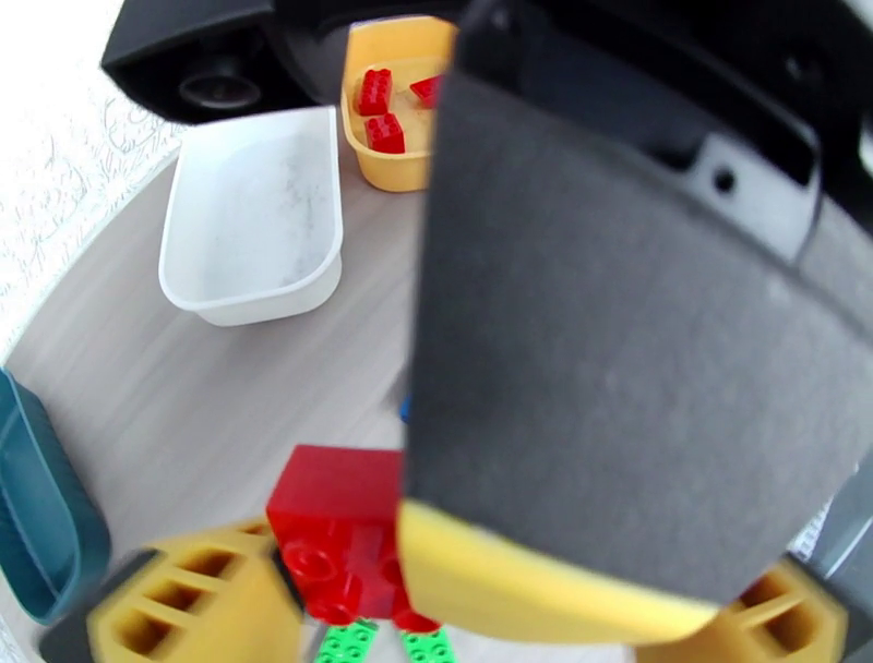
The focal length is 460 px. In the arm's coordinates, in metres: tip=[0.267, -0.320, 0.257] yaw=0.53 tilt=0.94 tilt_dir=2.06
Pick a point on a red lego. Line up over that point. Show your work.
Red lego: at (332, 507)
Going straight down, the gripper lands at: (463, 545)
Error right in the picture ≈ -0.023 m
Error up in the picture ≈ 0.006 m
Picture right, in the arm's axes = (cos(yaw), sin(yaw)) = (cos(0.53), sin(0.53)) = (0.863, 0.506)
Picture up, in the arm's axes = (-sin(yaw), cos(yaw)) = (-0.506, 0.863)
Move = error right × picture right + error up × picture up = -0.023 × (0.863, 0.506) + 0.006 × (-0.506, 0.863) = (-0.023, -0.006) m
Goal = tip + move = (0.267, -0.320) + (-0.023, -0.006) = (0.244, -0.326) m
Length of the move = √((-0.023)² + (-0.006)²) = 0.024 m
Lined up already (within 0.02 m)? 0.024 ≥ 0.02, so no
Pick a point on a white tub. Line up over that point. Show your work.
White tub: at (252, 226)
Going straight down, the gripper lands at: (463, 545)
Error right in the picture ≈ -0.180 m
Error up in the picture ≈ 0.265 m
Picture right, in the arm's axes = (cos(yaw), sin(yaw)) = (cos(0.53), sin(0.53)) = (0.863, 0.506)
Picture up, in the arm's axes = (-sin(yaw), cos(yaw)) = (-0.506, 0.863)
Move = error right × picture right + error up × picture up = -0.180 × (0.863, 0.506) + 0.265 × (-0.506, 0.863) = (-0.289, 0.138) m
Goal = tip + move = (0.267, -0.320) + (-0.289, 0.138) = (-0.022, -0.182) m
Length of the move = √((-0.289)² + 0.138²) = 0.320 m
Lined up already (within 0.02 m)? 0.320 ≥ 0.02, so no
